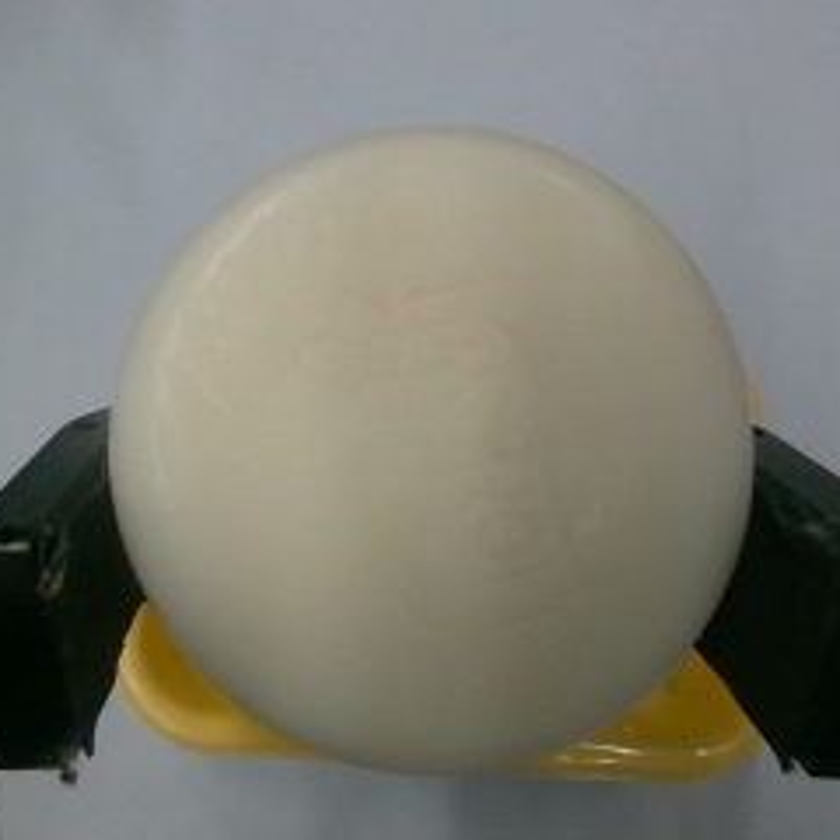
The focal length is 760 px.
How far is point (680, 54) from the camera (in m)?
0.227
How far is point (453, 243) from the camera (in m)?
0.061
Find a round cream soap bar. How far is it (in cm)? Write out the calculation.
Position in the image: (435, 428)
Edges: (432, 131), (432, 771)
Size in the image = 771 − 131 = 640 px
Actual size ≈ 5.5 cm
Distance from the camera = focal length × actual size ÷ size in the image = 760 × 5.5 ÷ 640 = 6.5 cm
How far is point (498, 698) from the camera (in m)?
0.062
